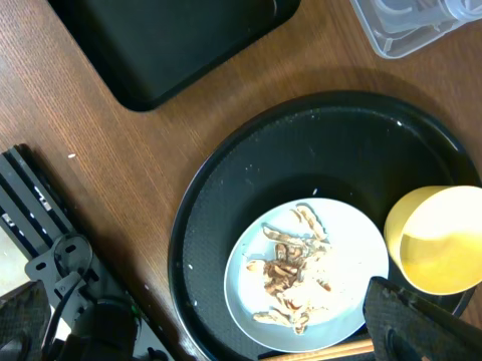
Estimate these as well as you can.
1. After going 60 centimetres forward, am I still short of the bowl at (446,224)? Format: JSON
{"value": false}
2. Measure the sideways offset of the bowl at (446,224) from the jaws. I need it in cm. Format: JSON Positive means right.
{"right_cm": 26.9}
